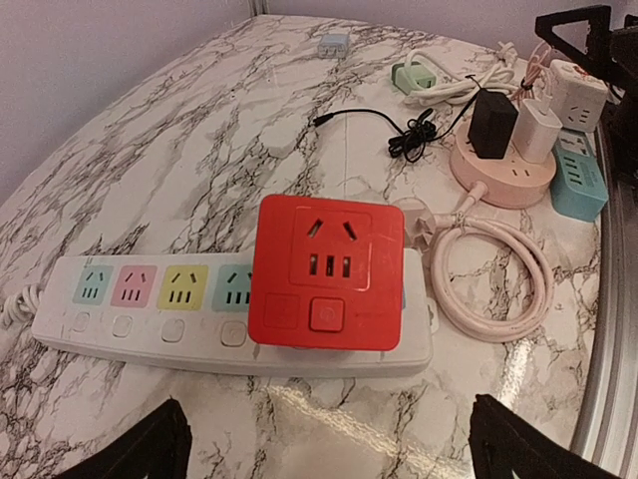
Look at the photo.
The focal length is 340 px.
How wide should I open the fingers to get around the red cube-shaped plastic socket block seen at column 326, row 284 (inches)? Probably around 2.3 inches.
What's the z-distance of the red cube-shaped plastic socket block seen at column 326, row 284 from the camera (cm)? About 12.7 centimeters from the camera.
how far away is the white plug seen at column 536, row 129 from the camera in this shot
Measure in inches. That's 9.1 inches.
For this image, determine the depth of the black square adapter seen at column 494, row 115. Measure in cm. Roughly 22.6 centimeters.
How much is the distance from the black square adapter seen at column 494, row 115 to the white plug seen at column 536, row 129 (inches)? I get 1.7 inches.
